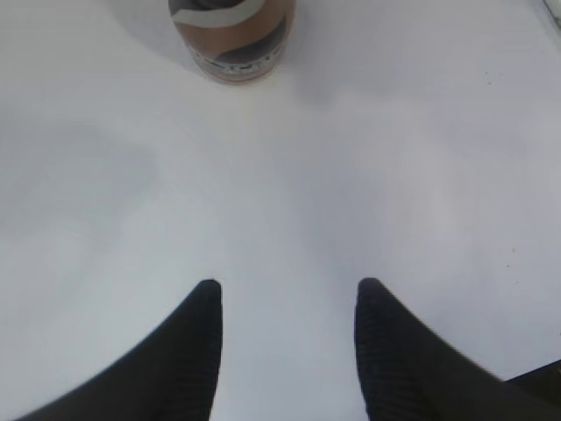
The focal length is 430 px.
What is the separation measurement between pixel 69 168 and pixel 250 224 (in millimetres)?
119

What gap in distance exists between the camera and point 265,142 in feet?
0.921

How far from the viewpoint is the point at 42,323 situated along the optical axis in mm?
280

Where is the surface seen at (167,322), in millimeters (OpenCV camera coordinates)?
(-25, 27, 94)

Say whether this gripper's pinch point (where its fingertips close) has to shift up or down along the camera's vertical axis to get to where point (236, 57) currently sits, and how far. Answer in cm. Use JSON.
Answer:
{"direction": "up", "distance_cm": 9.7}

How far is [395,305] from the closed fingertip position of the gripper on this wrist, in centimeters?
3.2

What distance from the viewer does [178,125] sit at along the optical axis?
277mm

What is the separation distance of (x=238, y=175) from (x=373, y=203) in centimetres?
9.1

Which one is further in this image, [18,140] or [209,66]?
[18,140]

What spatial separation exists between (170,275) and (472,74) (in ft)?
0.780

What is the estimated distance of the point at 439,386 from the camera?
0.070 m

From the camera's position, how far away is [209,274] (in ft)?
0.934

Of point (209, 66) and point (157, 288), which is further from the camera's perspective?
point (157, 288)

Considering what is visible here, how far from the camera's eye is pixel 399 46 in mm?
280

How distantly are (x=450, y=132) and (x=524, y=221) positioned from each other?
0.262ft

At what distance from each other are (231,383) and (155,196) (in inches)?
5.31

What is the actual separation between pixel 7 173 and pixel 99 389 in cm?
25.1

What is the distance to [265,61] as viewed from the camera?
222 mm

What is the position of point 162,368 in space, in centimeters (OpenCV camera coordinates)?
(-2.1, 3.0, 7.6)

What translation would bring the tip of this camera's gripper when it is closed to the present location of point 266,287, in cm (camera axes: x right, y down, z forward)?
(-1.2, 2.9, 16.7)

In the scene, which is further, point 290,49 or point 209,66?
point 290,49

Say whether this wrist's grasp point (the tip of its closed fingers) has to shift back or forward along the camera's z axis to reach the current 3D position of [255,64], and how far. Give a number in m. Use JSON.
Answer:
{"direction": "forward", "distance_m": 0.096}

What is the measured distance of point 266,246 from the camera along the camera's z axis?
0.286 meters

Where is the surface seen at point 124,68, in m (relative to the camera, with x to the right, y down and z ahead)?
(-0.099, -0.080, 0.272)

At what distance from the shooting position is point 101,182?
0.276m
